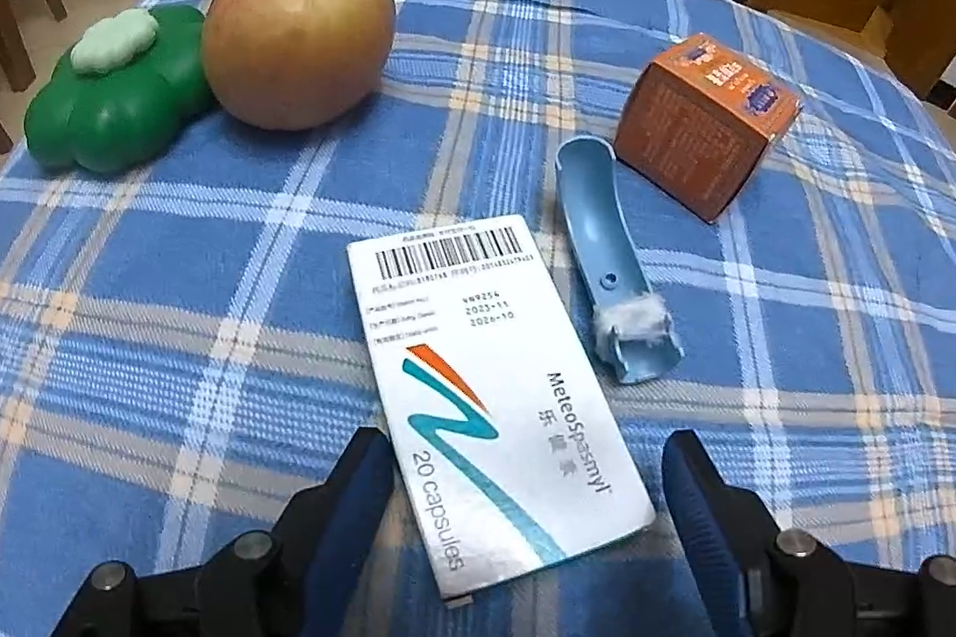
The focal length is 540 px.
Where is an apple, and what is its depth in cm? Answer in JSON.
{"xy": [301, 39], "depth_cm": 13.7}
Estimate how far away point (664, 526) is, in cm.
12.6
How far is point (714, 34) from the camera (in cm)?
26.6
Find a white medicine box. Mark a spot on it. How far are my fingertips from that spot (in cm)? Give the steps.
Where the fingertips would meet: at (534, 440), depth ≈ 13.1 cm
White medicine box: at (493, 385), depth ≈ 11.7 cm
Forward = object depth - fingertip depth = 11.7 - 13.1 = -1.4 cm
Right of the fingertips ≈ -0.9 cm
Down from the fingertips ≈ -1.6 cm
Total distance = √(forward² + right² + down²) = √((-1.4)² + (-0.9)² + (-1.6)²) = 2.3 cm
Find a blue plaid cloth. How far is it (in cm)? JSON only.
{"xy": [102, 333], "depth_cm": 11.9}
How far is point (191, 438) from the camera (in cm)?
11.3
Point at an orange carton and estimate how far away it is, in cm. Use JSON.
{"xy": [704, 124], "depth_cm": 16.4}
